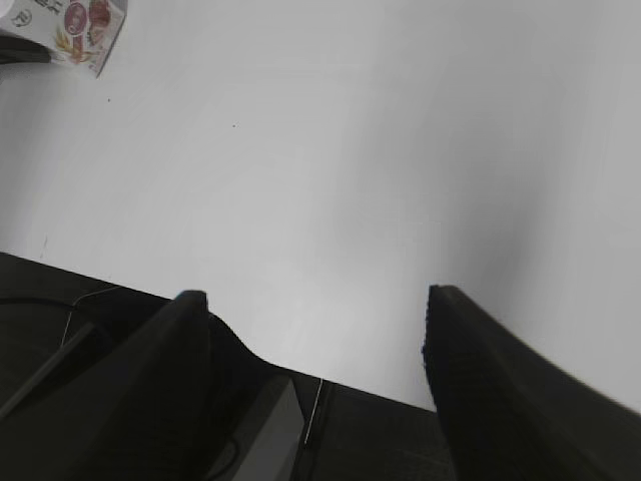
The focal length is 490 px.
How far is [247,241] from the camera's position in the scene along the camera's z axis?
0.34m

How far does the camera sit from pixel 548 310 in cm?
31.7

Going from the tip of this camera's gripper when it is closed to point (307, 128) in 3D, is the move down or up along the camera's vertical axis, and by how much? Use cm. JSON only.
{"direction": "up", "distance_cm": 8.9}

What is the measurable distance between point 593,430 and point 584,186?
288 mm

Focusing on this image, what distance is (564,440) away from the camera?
0.06 m

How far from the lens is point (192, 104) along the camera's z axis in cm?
34.3

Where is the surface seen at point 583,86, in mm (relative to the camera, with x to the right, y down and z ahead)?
(167, -87, 317)

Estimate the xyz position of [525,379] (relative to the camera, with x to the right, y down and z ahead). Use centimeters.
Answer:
(3.2, 2.5, 7.9)

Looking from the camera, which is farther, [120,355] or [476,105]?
[476,105]

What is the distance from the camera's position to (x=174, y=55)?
13.56 inches

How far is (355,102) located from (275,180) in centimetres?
7.5

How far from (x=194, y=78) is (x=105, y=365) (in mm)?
291

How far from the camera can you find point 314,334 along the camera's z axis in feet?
1.09

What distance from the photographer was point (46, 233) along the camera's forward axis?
0.35m

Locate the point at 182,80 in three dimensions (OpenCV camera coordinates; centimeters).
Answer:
(-9.7, -9.9, 34.3)

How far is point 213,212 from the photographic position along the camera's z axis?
340 millimetres

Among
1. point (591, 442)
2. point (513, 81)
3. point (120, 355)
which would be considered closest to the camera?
point (591, 442)

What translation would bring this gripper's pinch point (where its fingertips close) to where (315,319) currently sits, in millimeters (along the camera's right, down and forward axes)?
(-4, 40, 211)

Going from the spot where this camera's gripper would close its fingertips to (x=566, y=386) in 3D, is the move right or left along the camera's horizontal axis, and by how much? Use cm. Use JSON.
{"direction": "right", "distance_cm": 3.9}

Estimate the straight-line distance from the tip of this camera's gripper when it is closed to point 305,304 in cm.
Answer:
21.4

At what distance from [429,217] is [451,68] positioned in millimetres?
100

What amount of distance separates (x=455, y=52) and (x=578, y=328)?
19.5cm

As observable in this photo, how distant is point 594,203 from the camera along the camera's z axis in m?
0.32

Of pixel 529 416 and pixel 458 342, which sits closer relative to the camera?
pixel 529 416

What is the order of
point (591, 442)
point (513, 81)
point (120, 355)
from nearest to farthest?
point (591, 442), point (120, 355), point (513, 81)

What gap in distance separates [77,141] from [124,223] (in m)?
0.07
